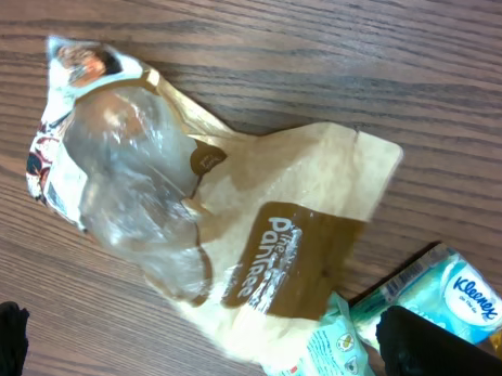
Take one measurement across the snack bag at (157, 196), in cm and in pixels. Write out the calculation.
True span ≈ 20.8 cm
Edges: (30, 153), (342, 260)
Apparent span = √((342 − 30)² + (260 − 153)²) = 330 px
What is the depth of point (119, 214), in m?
0.196
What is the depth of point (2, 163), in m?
0.265
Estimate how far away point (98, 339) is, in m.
0.296
